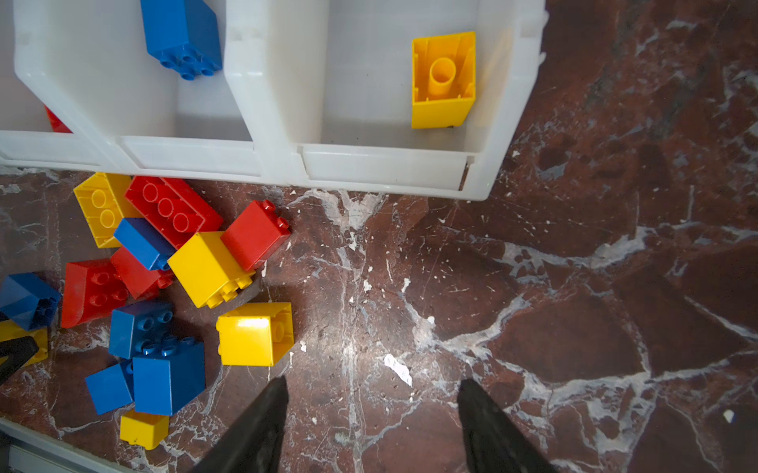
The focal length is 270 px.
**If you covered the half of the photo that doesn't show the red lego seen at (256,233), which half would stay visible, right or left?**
Left.

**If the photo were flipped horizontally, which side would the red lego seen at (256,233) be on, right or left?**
Right.

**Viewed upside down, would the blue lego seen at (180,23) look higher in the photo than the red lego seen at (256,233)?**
No.

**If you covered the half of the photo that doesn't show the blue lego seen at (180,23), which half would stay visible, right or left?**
Left.

